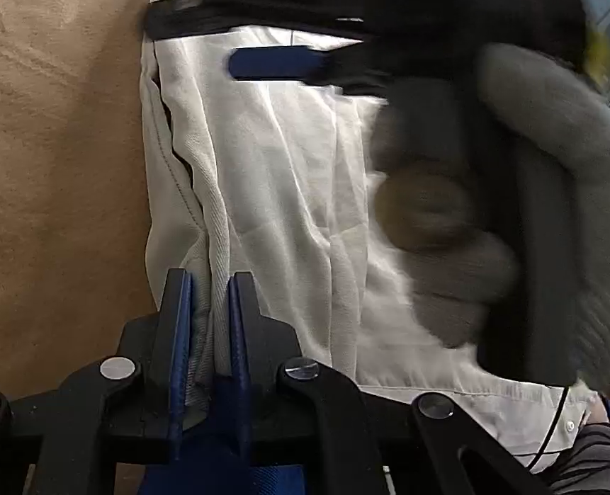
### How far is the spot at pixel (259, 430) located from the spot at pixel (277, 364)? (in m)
Close to 0.018 metres.

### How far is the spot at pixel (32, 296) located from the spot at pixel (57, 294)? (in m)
Close to 0.010 metres.

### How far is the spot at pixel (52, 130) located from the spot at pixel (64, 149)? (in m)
Close to 0.014 metres.

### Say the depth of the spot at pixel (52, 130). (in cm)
Looks like 18.2 centimetres.

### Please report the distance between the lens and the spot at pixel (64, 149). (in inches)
Its depth is about 7.2 inches.

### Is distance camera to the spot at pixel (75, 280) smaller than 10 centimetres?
No.

